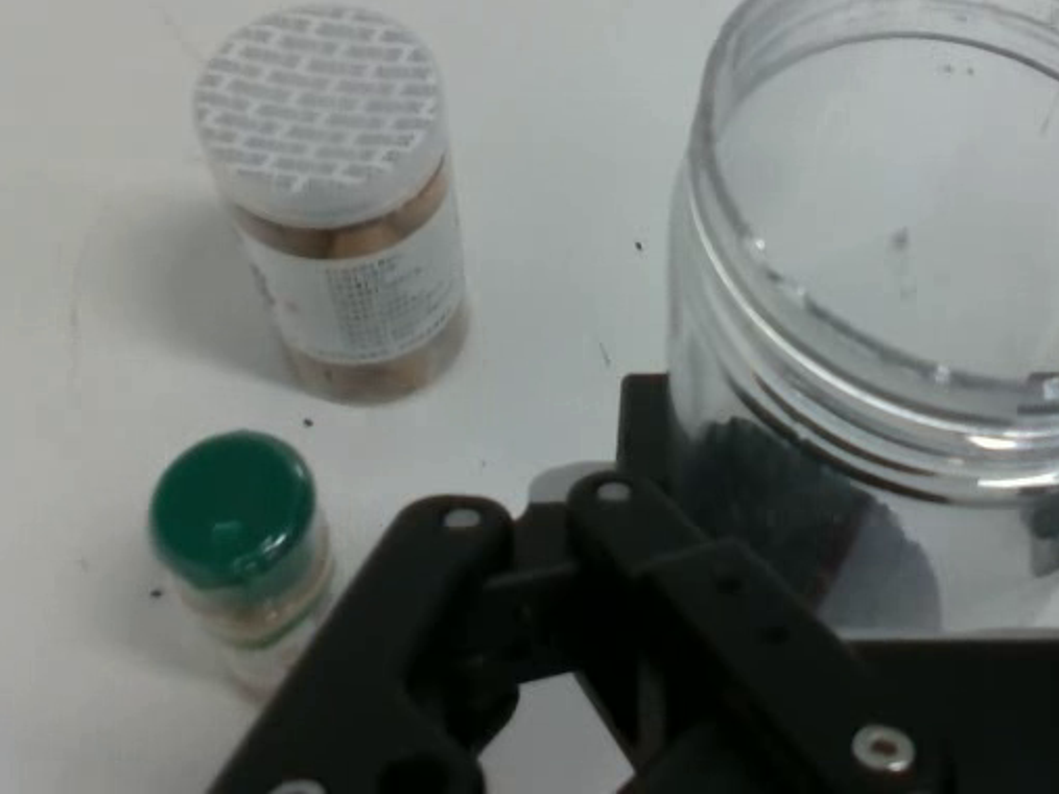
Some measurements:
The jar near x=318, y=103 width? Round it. That'd be about 6 cm.
